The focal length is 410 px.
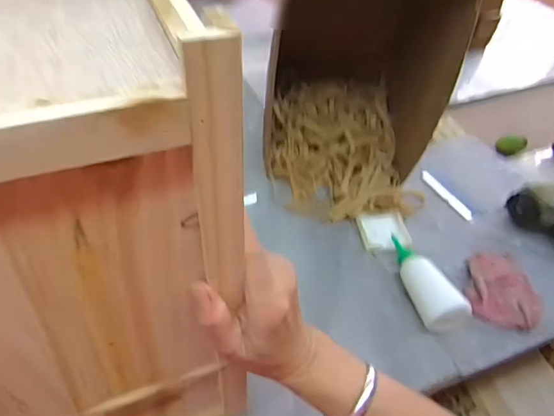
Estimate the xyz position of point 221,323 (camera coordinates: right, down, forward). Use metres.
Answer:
(-0.041, 0.080, 0.299)

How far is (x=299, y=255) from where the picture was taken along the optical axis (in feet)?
2.31

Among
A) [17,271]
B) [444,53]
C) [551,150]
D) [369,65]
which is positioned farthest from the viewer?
[551,150]

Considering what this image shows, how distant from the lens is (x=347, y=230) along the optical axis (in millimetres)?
733

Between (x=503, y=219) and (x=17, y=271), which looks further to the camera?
(x=503, y=219)

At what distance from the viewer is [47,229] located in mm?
205

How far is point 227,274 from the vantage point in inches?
11.36

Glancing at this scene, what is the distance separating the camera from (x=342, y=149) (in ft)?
2.67

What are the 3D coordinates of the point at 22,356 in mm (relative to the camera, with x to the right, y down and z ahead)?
(-173, 101, 270)

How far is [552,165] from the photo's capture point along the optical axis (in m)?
0.90

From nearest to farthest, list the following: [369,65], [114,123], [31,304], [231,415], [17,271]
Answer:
[114,123] < [17,271] < [31,304] < [231,415] < [369,65]

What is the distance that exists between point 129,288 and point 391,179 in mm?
622

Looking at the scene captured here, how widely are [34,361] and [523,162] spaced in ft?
3.20

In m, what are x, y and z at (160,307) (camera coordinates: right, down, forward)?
(-0.086, 0.072, 0.301)

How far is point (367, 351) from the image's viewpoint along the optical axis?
621 millimetres

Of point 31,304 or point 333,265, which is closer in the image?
point 31,304

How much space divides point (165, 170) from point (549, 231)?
2.403ft

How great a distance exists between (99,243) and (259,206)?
1.692 feet

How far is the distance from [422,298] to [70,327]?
50.0 cm

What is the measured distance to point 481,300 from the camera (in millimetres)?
673

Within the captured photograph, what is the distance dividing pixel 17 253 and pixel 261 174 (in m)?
0.58

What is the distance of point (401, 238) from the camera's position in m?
0.72

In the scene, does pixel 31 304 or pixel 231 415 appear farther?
pixel 231 415
